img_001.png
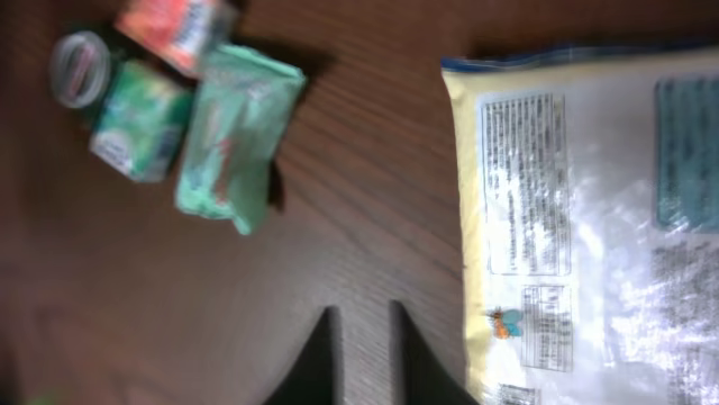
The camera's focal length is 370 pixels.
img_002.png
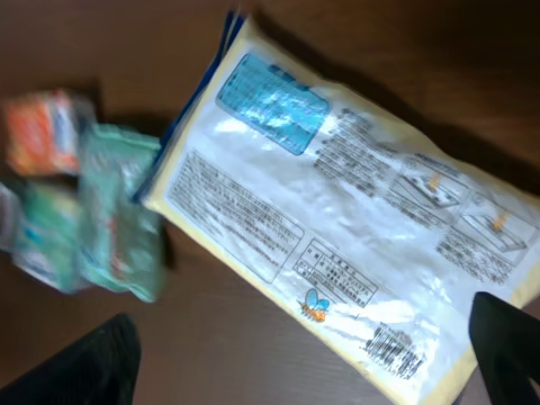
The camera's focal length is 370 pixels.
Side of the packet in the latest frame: right.
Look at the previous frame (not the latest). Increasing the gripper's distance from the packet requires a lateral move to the right.
